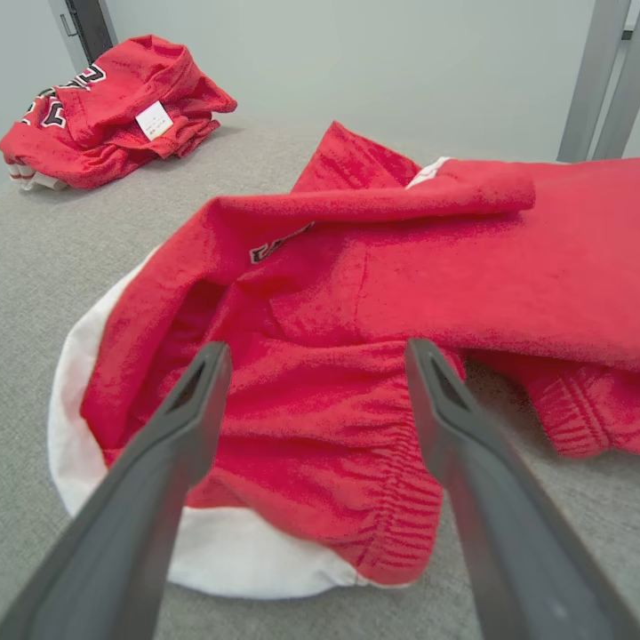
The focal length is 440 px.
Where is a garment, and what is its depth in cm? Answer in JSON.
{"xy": [77, 143], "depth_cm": 38.9}
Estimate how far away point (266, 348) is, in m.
0.151
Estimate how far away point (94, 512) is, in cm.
6.4
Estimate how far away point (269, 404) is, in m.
0.143
